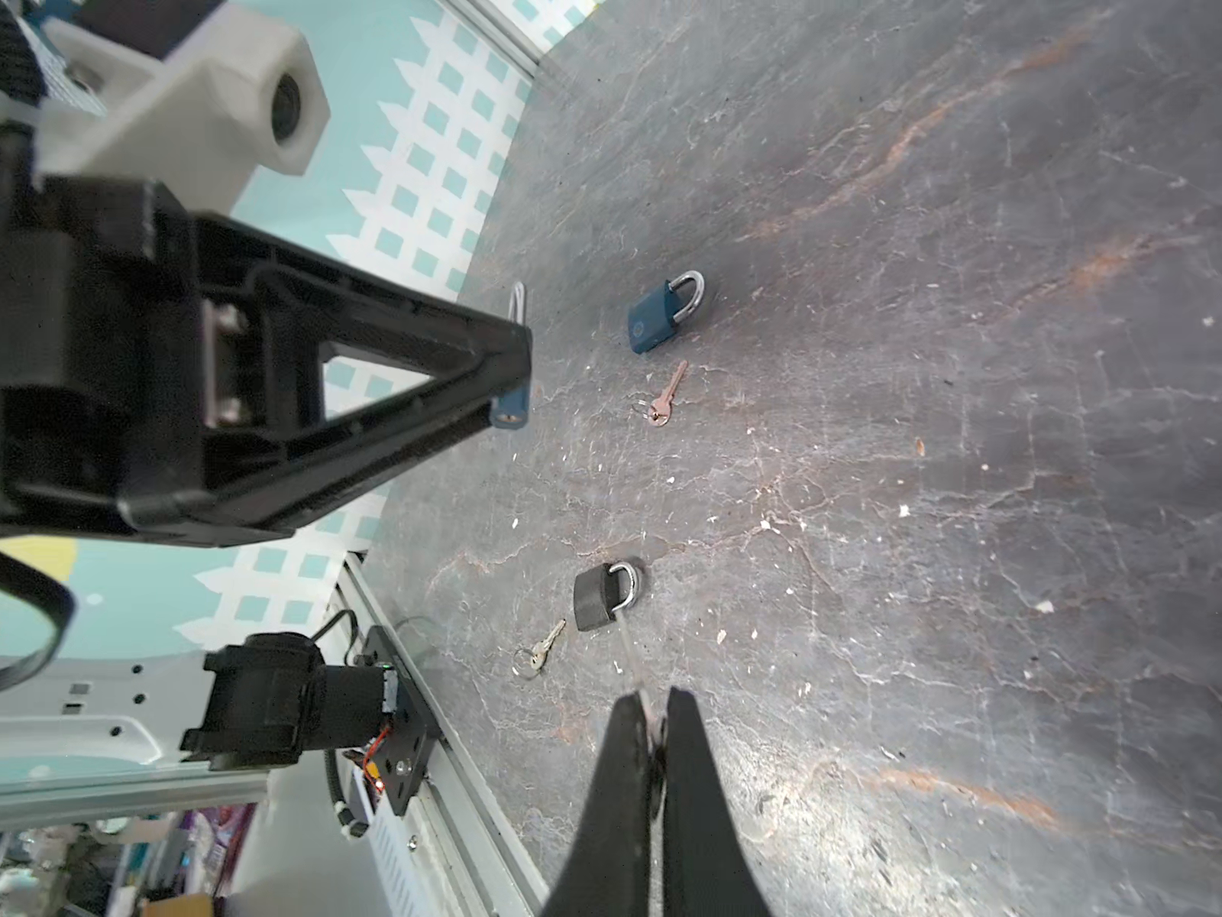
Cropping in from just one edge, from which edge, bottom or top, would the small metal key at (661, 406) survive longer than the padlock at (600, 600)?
Bottom

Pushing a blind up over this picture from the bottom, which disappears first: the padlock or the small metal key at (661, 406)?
The padlock

